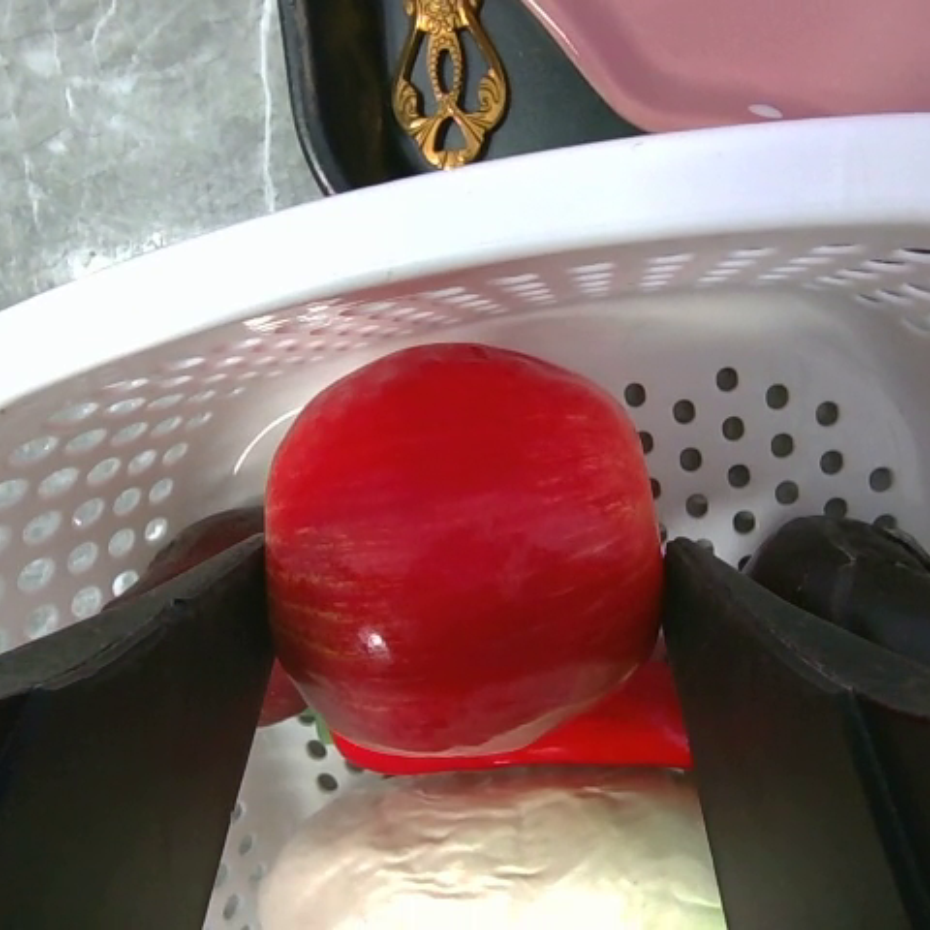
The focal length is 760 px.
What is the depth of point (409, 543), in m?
0.114
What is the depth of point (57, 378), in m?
0.106
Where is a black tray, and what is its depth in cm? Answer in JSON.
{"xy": [340, 43], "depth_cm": 15.8}
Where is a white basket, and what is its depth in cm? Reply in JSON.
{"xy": [843, 309], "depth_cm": 16.1}
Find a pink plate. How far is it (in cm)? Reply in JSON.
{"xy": [671, 62], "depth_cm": 14.9}
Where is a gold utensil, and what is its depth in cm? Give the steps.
Pixel: (438, 39)
Edges: (394, 84), (506, 84)
Size in pixels = 506 - 394 = 112 px
Physical size: about 2.5 cm
Distance = focal length * physical size / size in pixels = 760 * 2.5 / 112 = 17.0 cm
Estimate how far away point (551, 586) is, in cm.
11.7
